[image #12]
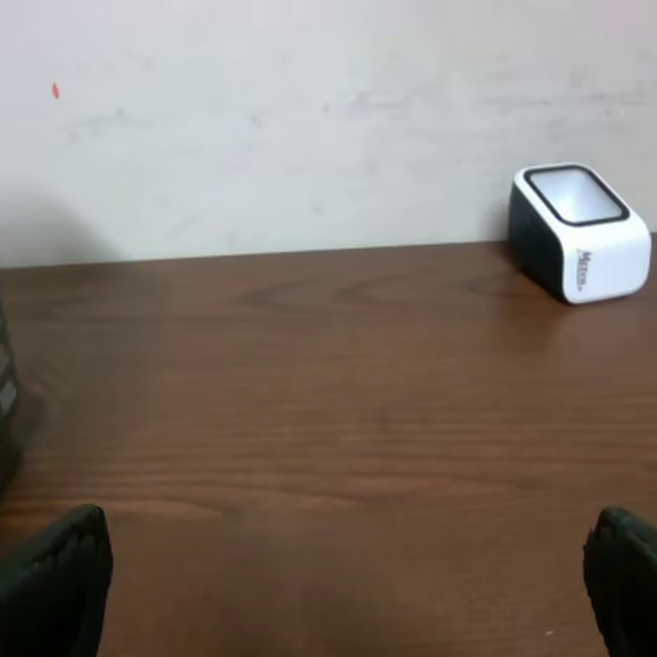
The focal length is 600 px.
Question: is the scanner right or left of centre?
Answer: right

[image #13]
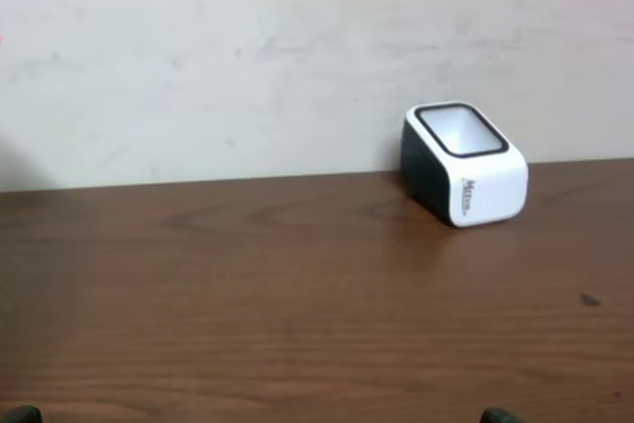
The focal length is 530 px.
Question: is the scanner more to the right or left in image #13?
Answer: right

